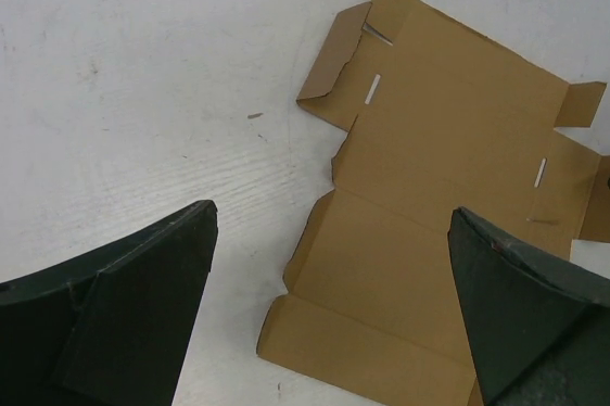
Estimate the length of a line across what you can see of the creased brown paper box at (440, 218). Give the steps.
True size ≈ 33.0 cm
Edge pixels: (358, 393), (518, 55)
Apparent size = √((518 - 358)² + (393 - 55)²) = 374 px
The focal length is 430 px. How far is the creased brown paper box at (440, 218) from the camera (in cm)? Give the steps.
Distance from the camera = focal length · true size / apparent size = 430 · 33.0 / 374 = 37.9 cm
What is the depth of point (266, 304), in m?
0.326
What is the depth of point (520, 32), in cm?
41.2
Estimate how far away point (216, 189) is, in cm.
33.0
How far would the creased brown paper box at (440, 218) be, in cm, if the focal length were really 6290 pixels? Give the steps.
Distance from the camera = focal length · true size / apparent size = 6290 · 33.0 / 374 = 555.0 cm
